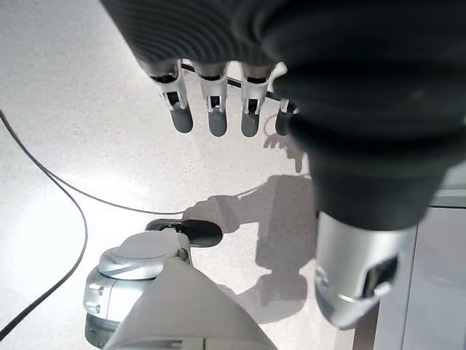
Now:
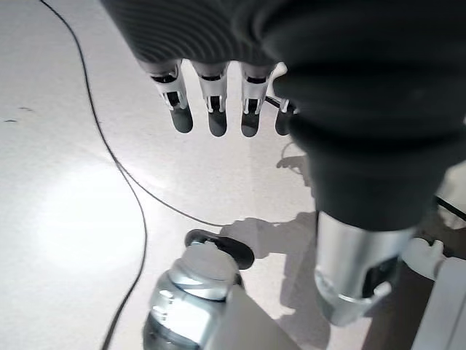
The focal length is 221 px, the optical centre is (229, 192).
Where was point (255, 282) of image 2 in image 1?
[229, 254]
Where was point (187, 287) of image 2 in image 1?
[114, 273]
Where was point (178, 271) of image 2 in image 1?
[104, 261]
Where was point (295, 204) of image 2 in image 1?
[250, 170]
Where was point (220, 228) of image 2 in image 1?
[182, 214]
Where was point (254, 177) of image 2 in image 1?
[202, 153]
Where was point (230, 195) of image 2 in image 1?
[182, 178]
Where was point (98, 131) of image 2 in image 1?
[18, 144]
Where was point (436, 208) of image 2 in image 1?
hidden
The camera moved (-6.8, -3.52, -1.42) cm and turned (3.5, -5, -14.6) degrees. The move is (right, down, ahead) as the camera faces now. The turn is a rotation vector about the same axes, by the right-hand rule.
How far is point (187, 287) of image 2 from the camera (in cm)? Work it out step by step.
Same point in image 1: (114, 273)
Lens distortion: small
With the camera's turn undone = (114, 273) rotated by (-3.5, 5, 14.6) degrees = (118, 256)
Shift in x = 118 - 187 = -69 px
Pixels from centre = 118 - 229 = -111 px
Depth = (focal length × move right - pixels from centre × move ahead) / shift = (221 × (-6.8) - (-111) × (-1.42)) / (-69) = (-1502.8 - 157.62) / (-69) = -1660.42 / (-69) = 24.1 cm
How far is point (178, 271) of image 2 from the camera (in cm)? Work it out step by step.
Same point in image 1: (104, 261)
Lens distortion: small
With the camera's turn undone = (104, 261) rotated by (-3.5, 5, 14.6) degrees = (112, 242)
Shift in x = 112 - 178 = -66 px
Pixels from centre = 112 - 229 = -117 px
Depth = (focal length × move right - pixels from centre × move ahead) / shift = (221 × (-6.8) - (-117) × (-1.42)) / (-66) = (-1502.8 - 166.14) / (-66) = -1668.94 / (-66) = 25.3 cm
